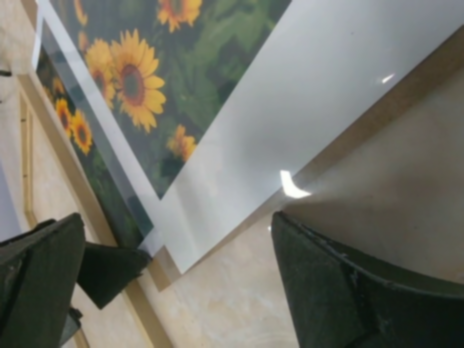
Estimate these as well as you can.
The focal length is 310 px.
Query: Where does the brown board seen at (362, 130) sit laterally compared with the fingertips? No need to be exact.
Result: Right by 7 centimeters.
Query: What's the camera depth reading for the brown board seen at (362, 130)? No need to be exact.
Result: Approx. 11 centimeters.
